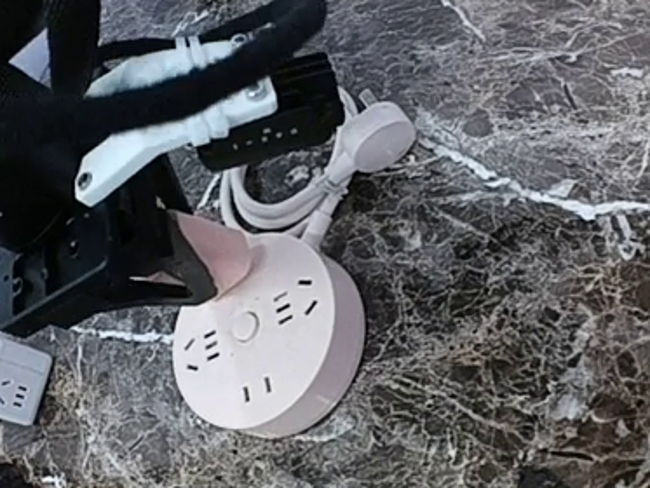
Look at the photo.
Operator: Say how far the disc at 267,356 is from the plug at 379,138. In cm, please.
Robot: 11.5 centimeters
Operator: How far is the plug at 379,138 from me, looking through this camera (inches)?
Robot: 11.2 inches
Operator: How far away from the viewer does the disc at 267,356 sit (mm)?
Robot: 272 millimeters
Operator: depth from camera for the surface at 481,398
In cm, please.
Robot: 24.0 centimeters
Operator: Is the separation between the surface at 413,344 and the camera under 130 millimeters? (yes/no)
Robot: No
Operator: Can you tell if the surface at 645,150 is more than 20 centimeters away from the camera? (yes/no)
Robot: Yes
